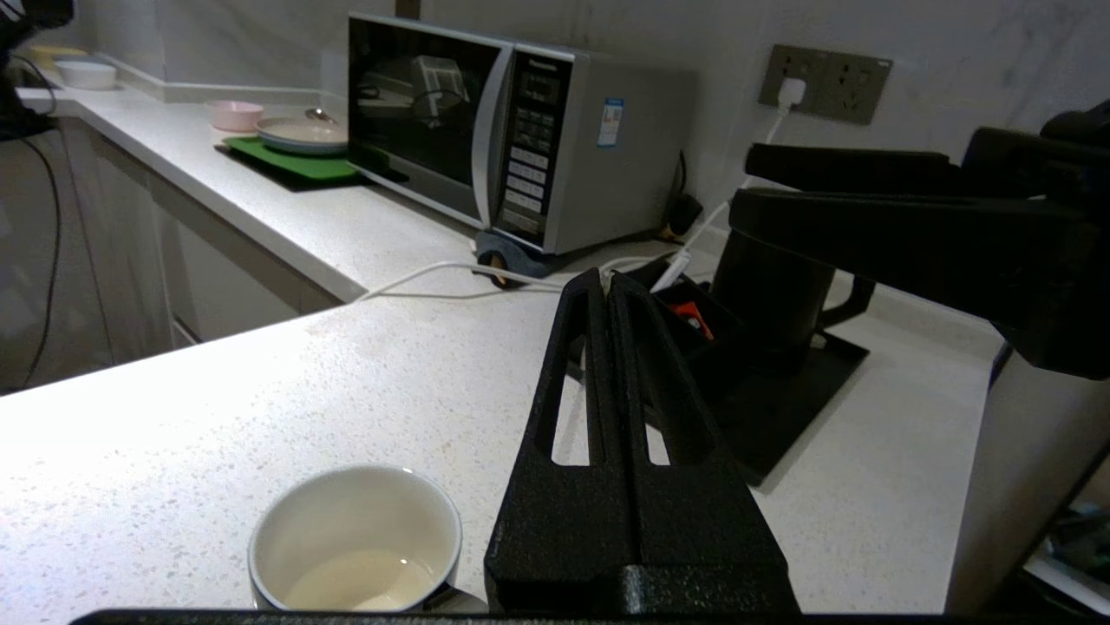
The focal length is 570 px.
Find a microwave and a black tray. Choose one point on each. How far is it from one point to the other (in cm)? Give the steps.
Microwave: at (503, 148), depth ≈ 76.2 cm
Black tray: at (815, 391), depth ≈ 61.5 cm
Offset in the image plane ≈ 46.9 cm
Depth offset = 76.2 − 61.5 = 14.7 cm
Straight-line distance = √(offset in the image plane² + depth offset²) = √(46.9² + 14.7²) = 49.1 cm
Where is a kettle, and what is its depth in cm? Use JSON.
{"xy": [771, 292], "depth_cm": 61.9}
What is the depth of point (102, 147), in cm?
125.7
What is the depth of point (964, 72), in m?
0.737
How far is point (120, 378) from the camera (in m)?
0.460
